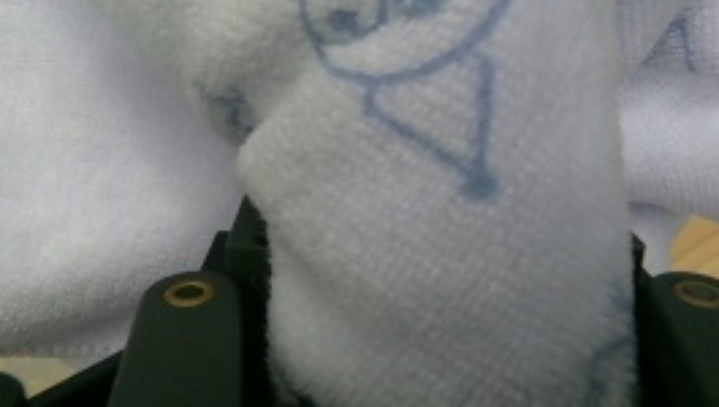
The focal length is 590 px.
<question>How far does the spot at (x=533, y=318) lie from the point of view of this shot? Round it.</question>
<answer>6 centimetres</answer>
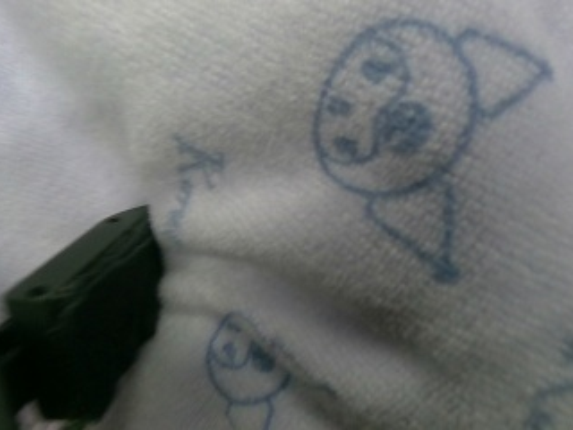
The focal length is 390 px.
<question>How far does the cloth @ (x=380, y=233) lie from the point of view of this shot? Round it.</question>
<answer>6 centimetres</answer>
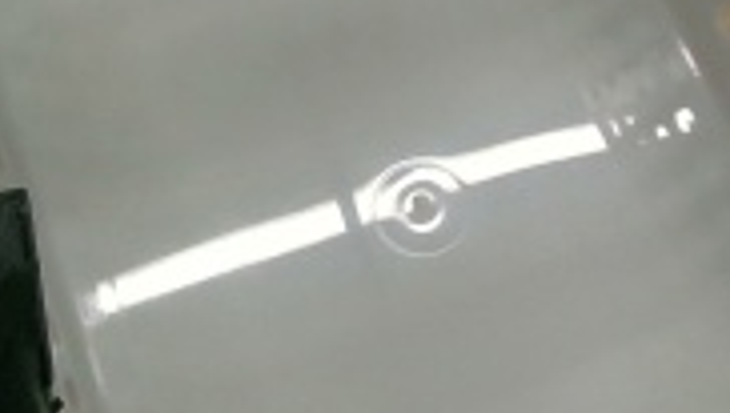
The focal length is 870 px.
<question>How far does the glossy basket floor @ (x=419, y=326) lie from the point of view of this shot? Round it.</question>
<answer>23 centimetres</answer>
